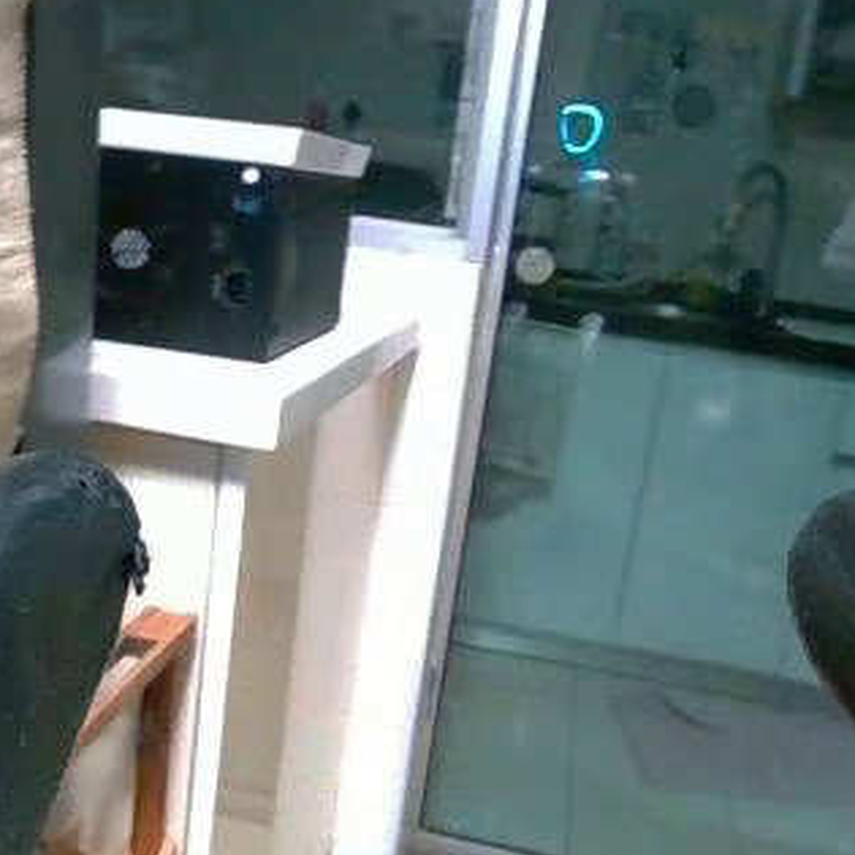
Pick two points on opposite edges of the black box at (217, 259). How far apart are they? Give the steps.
Actual span ≈ 15.8 cm
Opposite edges: (205, 351), (236, 122)
Span in the image = √((236 − 205)² + (351 − 122)²) = 231 px
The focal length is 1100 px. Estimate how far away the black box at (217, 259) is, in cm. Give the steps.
Distance from the camera = focal length × actual span ÷ span in the image = 1100 × 15.8 ÷ 231 = 75.2 cm
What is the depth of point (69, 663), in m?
0.086
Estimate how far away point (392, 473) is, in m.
1.129
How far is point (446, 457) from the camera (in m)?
1.122
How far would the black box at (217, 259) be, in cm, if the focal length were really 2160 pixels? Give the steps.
Distance from the camera = focal length × actual span ÷ span in the image = 2160 × 15.8 ÷ 231 = 147.7 cm
